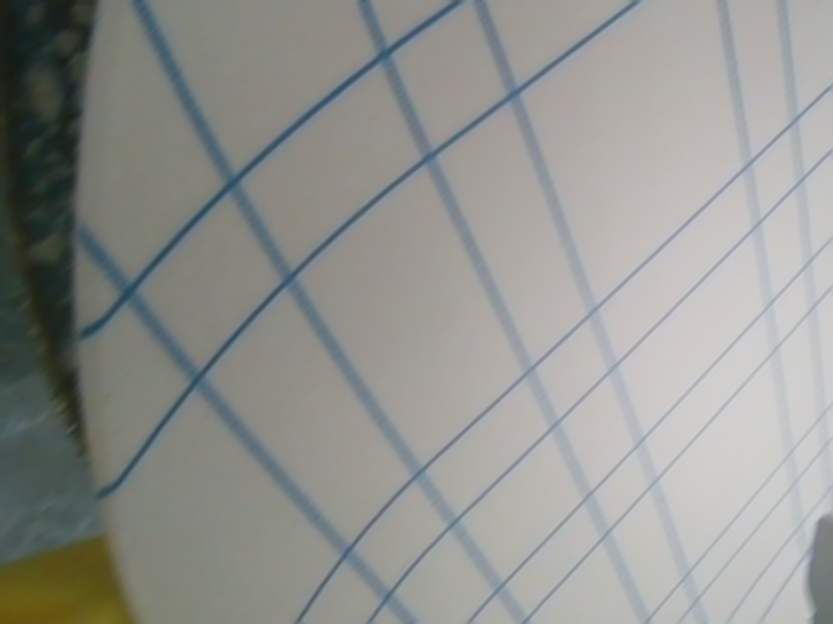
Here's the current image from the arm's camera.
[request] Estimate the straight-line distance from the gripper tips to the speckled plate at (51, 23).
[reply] 0.076 m
